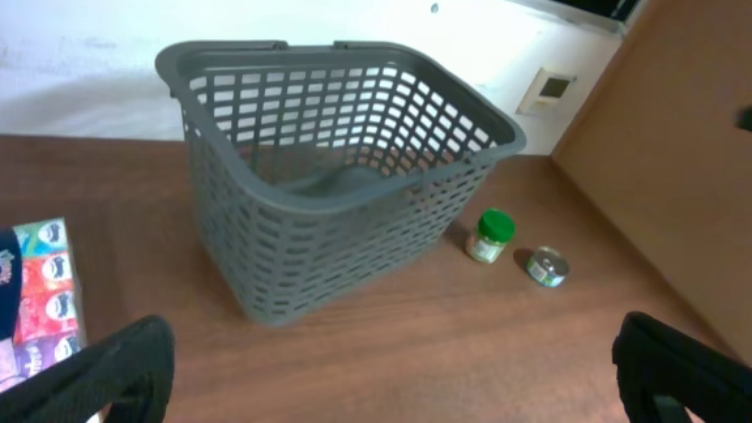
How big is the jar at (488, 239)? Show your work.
True size ≈ 10.2 cm
Opposite edges: (476, 260), (504, 213)
Size in the image = √((504 - 476)² + (260 - 213)²) = 55 px
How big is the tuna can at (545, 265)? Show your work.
True size ≈ 7.2 cm
Opposite edges: (531, 256), (564, 277)
Size in the image = √((564 - 531)² + (277 - 256)²) = 39 px
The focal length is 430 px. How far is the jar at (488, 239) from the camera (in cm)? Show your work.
Depth = focal length · true size / size in the image = 430 · 10.2 / 55 = 79.7 cm
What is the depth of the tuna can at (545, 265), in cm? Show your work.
Depth = focal length · true size / size in the image = 430 · 7.2 / 39 = 79.4 cm
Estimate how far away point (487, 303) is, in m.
0.732
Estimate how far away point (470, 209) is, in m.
0.922
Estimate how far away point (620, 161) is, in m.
1.072
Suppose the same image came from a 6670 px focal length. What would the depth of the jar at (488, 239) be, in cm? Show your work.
Depth = focal length · true size / size in the image = 6670 · 10.2 / 55 = 1237.0 cm
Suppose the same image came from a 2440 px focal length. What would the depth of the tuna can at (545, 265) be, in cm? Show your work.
Depth = focal length · true size / size in the image = 2440 · 7.2 / 39 = 450.5 cm
